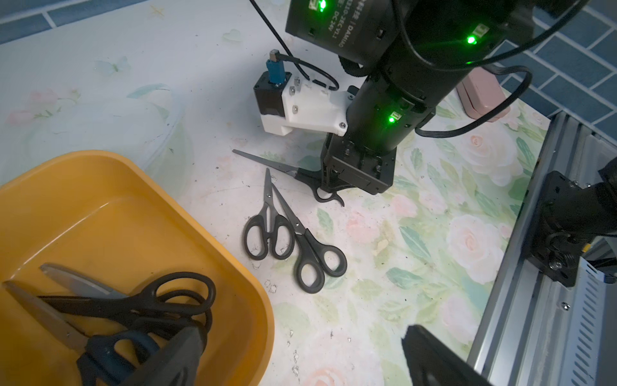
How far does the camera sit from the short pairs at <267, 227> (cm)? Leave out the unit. 25.8
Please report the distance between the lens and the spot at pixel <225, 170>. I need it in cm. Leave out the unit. 27.6
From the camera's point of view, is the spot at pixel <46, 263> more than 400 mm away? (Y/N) N
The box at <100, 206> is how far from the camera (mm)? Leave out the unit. 226
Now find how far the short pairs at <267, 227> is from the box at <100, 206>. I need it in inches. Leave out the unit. 6.9
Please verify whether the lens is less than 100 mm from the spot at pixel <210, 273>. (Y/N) N
